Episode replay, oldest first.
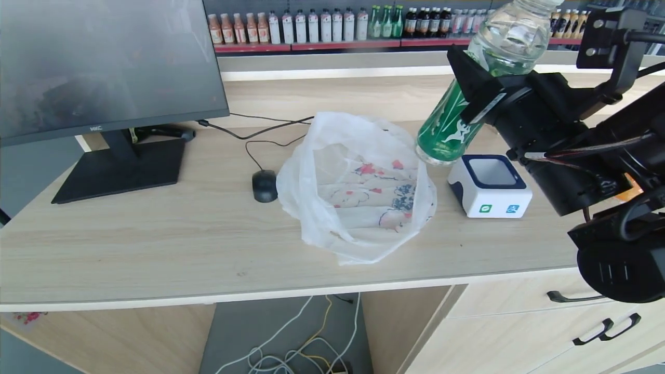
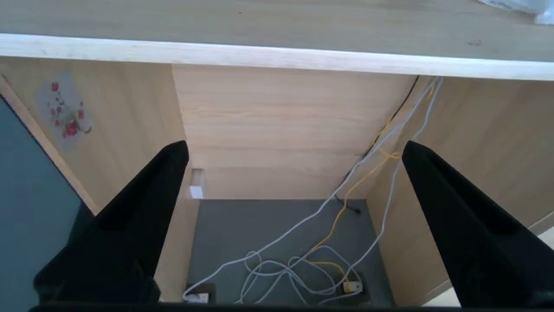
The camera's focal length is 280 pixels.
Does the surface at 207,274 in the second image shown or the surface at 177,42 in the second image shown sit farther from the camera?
surface at 207,274 in the second image shown
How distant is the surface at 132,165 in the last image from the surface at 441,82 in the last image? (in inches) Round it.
31
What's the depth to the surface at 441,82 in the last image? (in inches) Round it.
31
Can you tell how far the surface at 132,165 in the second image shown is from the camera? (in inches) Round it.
21
